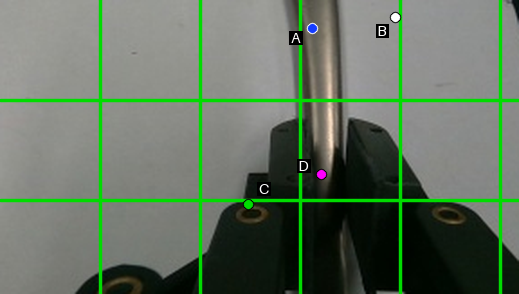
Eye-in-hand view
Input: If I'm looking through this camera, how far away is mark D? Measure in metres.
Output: 0.095
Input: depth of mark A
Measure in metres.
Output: 0.124
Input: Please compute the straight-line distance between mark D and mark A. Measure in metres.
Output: 0.054
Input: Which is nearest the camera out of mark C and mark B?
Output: mark C
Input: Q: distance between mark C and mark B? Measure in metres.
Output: 0.094
